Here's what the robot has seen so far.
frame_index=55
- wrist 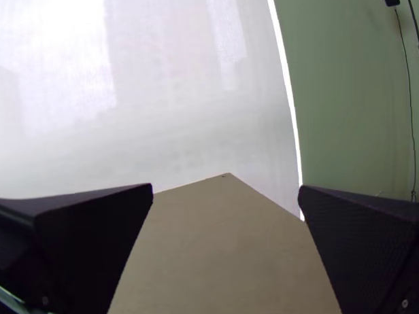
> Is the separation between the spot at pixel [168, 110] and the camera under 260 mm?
No
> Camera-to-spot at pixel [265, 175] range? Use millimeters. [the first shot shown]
706 mm
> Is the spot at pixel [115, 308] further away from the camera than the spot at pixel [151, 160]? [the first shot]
No
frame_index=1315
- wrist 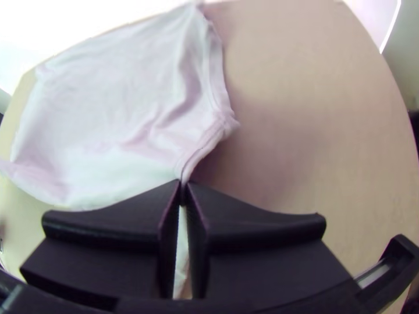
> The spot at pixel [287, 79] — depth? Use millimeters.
258 mm
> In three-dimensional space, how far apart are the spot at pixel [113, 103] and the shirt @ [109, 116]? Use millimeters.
30 mm
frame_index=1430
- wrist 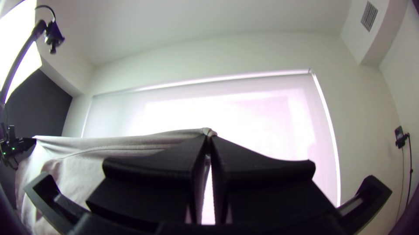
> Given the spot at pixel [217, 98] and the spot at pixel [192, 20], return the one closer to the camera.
The spot at pixel [217, 98]
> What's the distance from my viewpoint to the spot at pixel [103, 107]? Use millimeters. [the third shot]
1017 mm
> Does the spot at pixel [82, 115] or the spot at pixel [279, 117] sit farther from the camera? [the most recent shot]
The spot at pixel [82, 115]
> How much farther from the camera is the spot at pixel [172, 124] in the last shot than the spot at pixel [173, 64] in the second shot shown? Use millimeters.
538 mm
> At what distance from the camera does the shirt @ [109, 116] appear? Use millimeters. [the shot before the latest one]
305 mm
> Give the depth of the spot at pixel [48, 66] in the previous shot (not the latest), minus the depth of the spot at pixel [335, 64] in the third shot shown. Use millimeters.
-313 mm
